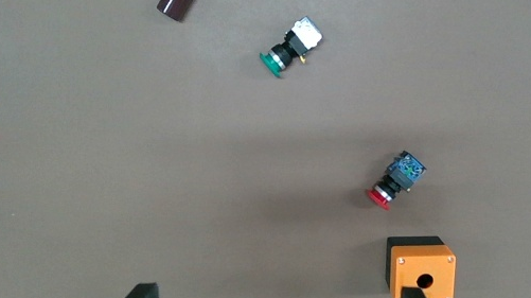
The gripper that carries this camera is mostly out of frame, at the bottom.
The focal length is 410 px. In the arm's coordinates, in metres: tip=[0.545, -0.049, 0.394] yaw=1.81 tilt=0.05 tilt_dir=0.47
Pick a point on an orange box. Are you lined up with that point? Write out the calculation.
Orange box: pixel (421, 263)
Where the gripper would land: (295, 142)
Offset right in the image ≈ 0.160 m
Offset up in the image ≈ -0.150 m
Image right, in the arm's axes = (cos(yaw), sin(yaw)) = (cos(1.81), sin(1.81)) = (-0.237, 0.972)
Image up, in the arm's axes = (-sin(yaw), cos(yaw)) = (-0.972, -0.237)
Move = offset right * image right + offset up * image up = 0.160 * (-0.237, 0.972) + (-0.150) * (-0.972, -0.237) = (0.108, 0.191) m
New position = tip + move = (0.545, -0.049) + (0.108, 0.191) = (0.653, 0.142) m
Distance to move = sqrt(0.108^2 + 0.191^2) = 0.219 m
Lined up (within 0.02 m)? 0.219 >= 0.02, so no
